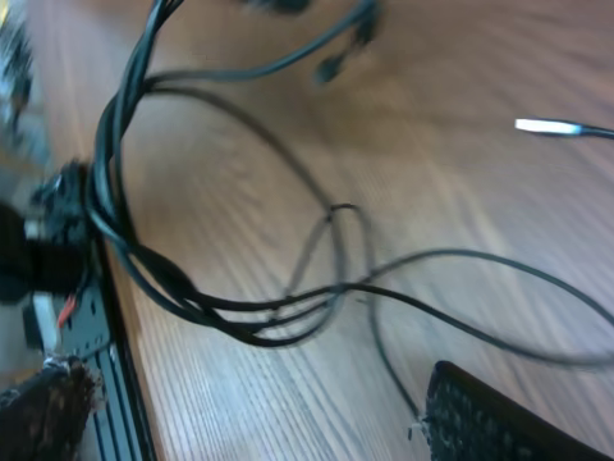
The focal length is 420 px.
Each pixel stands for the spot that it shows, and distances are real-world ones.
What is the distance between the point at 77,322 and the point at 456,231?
0.40 meters

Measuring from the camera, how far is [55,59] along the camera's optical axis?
0.61 meters

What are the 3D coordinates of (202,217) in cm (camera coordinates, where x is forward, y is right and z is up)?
(43.1, -11.1, 1.4)

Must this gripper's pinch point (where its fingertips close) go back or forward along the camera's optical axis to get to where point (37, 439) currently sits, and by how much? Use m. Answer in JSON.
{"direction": "back", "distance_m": 0.028}

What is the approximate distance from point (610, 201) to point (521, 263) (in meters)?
0.07

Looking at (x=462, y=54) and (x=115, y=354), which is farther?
(x=115, y=354)

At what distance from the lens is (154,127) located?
0.49 metres

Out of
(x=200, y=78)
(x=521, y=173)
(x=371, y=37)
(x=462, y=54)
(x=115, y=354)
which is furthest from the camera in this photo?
(x=200, y=78)

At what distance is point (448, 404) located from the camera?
8.8 cm

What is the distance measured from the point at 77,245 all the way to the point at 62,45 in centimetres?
36.4

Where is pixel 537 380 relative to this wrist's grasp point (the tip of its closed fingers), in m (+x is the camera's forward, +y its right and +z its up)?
(0.198, 0.163, -0.066)

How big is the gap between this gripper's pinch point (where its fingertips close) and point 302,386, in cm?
27.7

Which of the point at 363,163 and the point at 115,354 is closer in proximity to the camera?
the point at 363,163

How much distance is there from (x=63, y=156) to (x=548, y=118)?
0.57 metres

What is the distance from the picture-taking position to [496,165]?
1.080 feet

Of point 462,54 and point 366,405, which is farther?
point 462,54

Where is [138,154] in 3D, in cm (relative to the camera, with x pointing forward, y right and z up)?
(49.0, -20.7, 9.3)

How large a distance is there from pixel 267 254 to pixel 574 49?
0.948 feet

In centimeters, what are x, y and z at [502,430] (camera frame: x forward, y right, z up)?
(7.1, 3.1, -3.3)

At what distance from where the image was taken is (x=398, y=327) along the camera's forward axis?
1.095 ft

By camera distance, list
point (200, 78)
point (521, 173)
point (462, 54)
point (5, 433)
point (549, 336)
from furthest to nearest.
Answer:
point (200, 78), point (462, 54), point (521, 173), point (549, 336), point (5, 433)

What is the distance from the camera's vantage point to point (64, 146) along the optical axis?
55.5 cm

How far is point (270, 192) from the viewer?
404 mm

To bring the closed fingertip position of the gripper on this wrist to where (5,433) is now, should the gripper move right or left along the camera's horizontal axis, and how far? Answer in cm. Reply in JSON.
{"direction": "left", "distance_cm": 3.6}

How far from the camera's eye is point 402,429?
318 mm

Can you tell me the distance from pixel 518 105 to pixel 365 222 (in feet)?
0.48

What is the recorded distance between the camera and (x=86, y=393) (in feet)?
0.28
